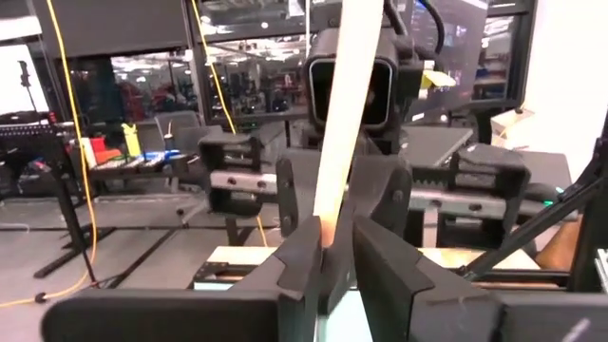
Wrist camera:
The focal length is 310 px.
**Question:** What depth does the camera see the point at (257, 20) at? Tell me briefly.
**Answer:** Somewhere near 11.2 feet.

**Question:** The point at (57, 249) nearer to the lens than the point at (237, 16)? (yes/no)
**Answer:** yes

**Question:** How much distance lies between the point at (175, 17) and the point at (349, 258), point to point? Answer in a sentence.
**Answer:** That's roughly 13.1 feet.

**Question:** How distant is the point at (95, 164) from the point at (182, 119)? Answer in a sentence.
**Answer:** I get 3.0 feet.

